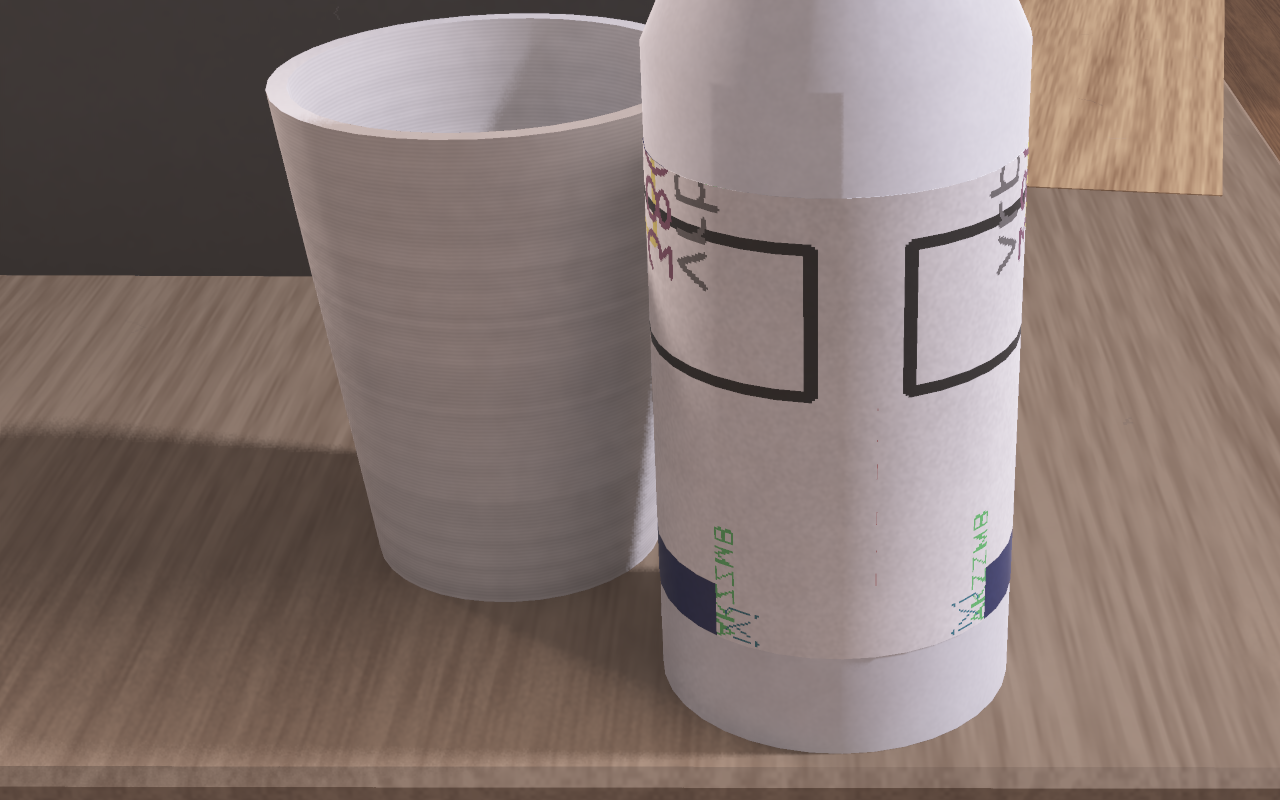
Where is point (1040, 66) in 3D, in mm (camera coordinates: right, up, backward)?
(109, 91, -573)

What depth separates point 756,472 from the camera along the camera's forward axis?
269 mm

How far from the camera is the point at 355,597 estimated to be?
0.327m

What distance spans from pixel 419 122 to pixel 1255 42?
3651 mm

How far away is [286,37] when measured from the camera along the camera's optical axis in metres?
0.430

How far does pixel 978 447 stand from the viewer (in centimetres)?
27.2

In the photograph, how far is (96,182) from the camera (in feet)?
1.469

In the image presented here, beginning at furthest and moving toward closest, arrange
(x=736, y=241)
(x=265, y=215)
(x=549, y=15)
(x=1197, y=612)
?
(x=265, y=215)
(x=549, y=15)
(x=1197, y=612)
(x=736, y=241)

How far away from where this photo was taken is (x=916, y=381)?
0.262 m

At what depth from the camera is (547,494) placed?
0.314 metres

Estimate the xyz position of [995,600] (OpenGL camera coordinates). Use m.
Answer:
(0.048, -0.027, -0.287)

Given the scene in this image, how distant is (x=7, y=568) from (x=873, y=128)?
0.557 feet

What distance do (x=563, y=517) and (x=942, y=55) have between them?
0.103m

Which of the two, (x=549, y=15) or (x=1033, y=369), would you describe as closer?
(x=549, y=15)

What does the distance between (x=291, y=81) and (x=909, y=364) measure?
0.109 m

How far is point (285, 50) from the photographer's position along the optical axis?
431mm

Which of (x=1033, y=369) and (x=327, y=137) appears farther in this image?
(x=1033, y=369)
